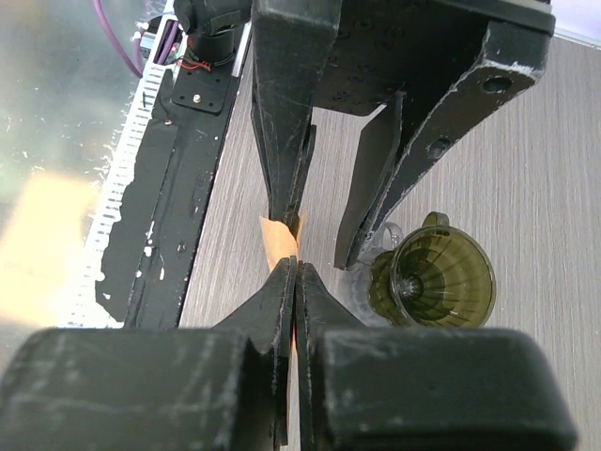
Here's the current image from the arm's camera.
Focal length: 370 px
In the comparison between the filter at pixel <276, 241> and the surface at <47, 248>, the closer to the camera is the filter at pixel <276, 241>.
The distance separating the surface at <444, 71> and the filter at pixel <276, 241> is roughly nine centimetres.
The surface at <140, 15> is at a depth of fifty-three centimetres.
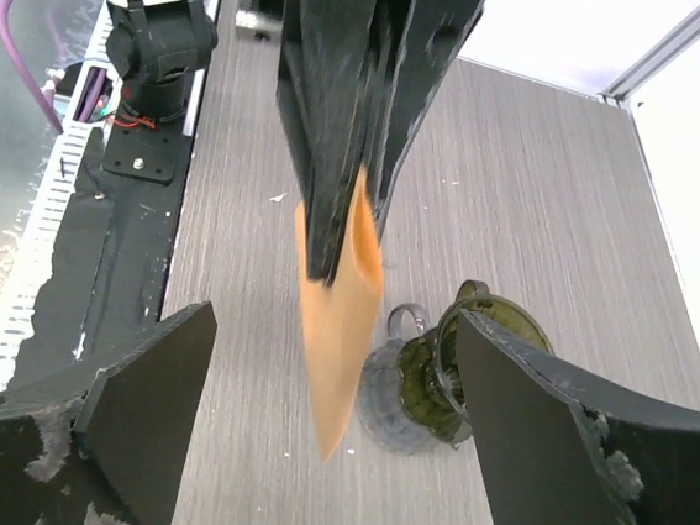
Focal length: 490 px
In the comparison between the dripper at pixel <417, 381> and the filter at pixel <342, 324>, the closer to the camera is the filter.
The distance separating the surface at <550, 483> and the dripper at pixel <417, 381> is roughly thirty centimetres.
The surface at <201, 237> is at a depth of forty-nine centimetres.
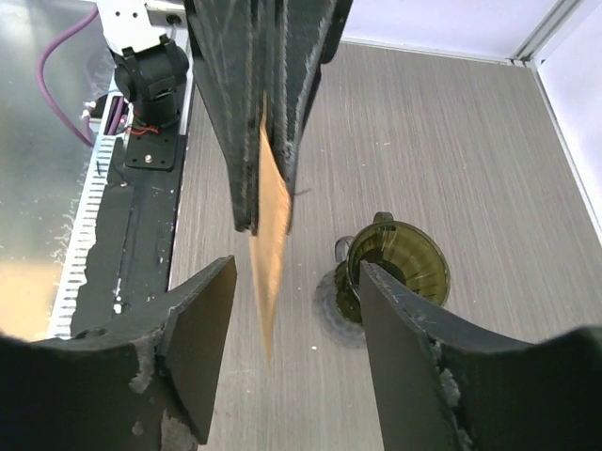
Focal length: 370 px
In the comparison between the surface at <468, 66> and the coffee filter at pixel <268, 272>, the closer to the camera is the coffee filter at pixel <268, 272>.
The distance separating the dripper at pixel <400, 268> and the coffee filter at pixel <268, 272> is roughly thirty-two centimetres.
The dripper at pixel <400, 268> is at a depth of forty-one centimetres.
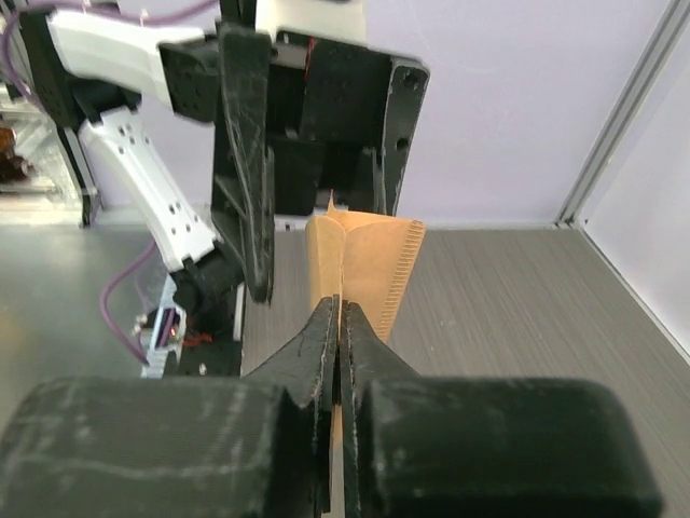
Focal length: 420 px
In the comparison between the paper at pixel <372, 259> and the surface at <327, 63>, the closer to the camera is the paper at pixel <372, 259>.
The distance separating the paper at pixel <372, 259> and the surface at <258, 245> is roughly six centimetres.
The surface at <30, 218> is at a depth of seventy-eight centimetres.
